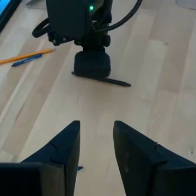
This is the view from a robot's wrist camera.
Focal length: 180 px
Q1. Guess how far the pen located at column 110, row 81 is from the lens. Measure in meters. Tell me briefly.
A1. I'd estimate 0.416 m.

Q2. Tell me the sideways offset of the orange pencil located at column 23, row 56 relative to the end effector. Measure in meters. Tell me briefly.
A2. 0.174 m left, approximately.

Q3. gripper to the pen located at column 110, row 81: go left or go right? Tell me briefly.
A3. That's right.

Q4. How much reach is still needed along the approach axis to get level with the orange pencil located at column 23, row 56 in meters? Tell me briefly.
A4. 0.405 m ahead.

